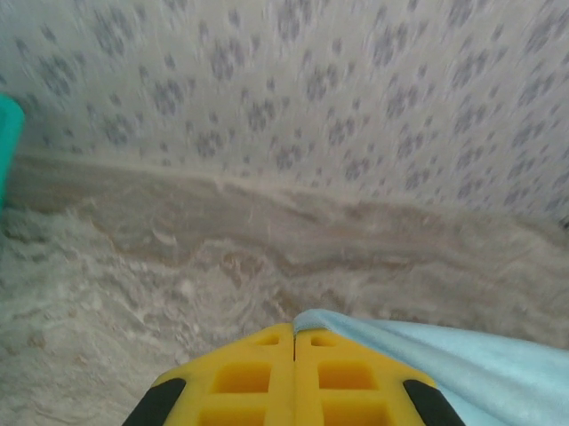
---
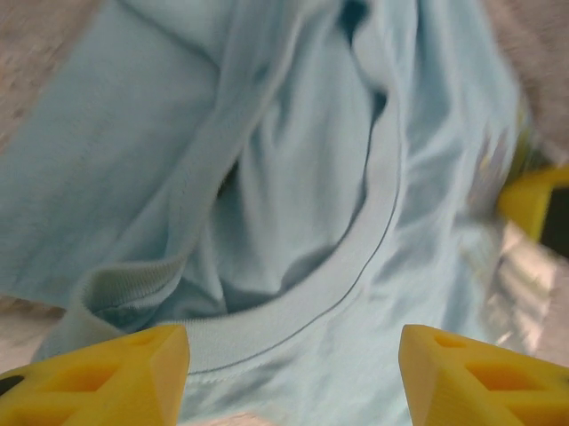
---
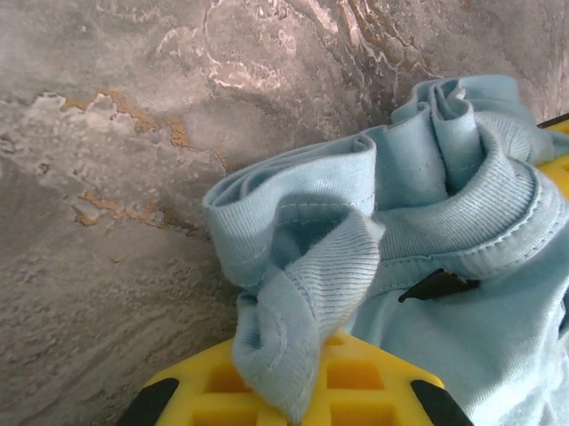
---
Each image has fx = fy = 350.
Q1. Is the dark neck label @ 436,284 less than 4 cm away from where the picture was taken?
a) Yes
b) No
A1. b

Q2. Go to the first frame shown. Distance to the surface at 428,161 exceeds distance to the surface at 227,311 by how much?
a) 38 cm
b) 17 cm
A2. b

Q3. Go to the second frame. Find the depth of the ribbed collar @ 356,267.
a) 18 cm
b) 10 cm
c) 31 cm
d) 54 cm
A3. a

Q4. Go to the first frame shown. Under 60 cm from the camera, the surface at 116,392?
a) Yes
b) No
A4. a

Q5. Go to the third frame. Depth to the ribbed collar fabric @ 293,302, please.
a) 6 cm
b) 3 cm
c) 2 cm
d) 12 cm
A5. a

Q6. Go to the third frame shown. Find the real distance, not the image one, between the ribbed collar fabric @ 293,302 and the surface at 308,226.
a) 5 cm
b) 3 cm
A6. b

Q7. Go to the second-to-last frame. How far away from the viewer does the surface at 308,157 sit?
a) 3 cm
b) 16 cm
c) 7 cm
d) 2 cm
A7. b

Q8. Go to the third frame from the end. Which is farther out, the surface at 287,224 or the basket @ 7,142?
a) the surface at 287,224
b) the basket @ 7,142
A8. a

